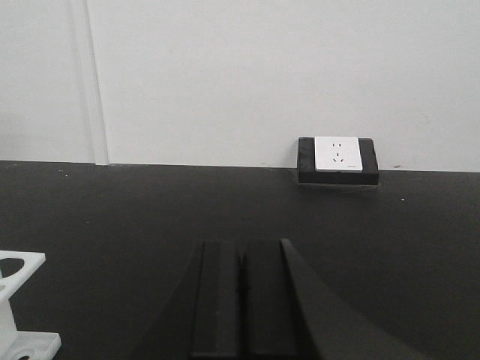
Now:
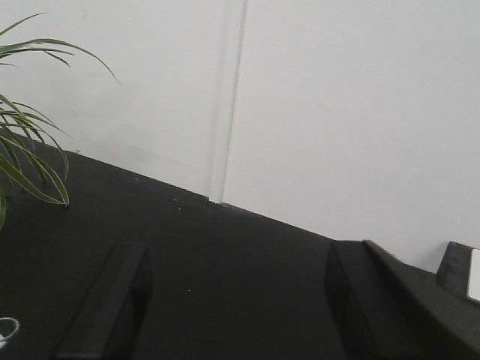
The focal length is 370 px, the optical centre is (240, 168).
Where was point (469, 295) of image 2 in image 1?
[316, 168]
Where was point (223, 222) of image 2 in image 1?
[113, 176]
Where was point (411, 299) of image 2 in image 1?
on the gripper
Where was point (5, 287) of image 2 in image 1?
out of view
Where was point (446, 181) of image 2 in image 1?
[283, 89]
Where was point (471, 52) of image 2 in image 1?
out of view
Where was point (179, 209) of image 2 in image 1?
[66, 176]
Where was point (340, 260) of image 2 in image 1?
on the gripper
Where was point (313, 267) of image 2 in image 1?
[199, 185]
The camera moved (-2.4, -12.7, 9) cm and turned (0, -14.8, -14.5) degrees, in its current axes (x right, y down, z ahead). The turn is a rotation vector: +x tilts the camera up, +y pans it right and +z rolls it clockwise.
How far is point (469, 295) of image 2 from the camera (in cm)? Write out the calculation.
Match in image 1: (316, 168)
Lens distortion: small
Without the rotation = (316, 168) rotated by (0, 14.8, 14.5) degrees = (420, 202)
Disparity in y = 202 - 295 = -93 px
Pixels from centre = 202 - 168 = 34 px
Depth = (focal length · move down - pixels from centre · move ahead) / disparity = (370 · (-12.7) - 34 · 9) / (-93) = (-4699 - 306) / (-93) = -5005 / (-93) = 53.8 cm
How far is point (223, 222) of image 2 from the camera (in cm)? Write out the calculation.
Match in image 1: (113, 176)
Lens distortion: small
Without the rotation = (113, 176) rotated by (0, 14.8, 14.5) degrees = (214, 157)
Disparity in y = 157 - 222 = -65 px
Pixels from centre = 157 - 168 = -11 px
Depth = (focal length · move down - pixels from centre · move ahead) / disparity = (370 · (-12.7) - (-11) · 9) / (-65) = (-4699 - (-99)) / (-65) = -4600 / (-65) = 70.8 cm
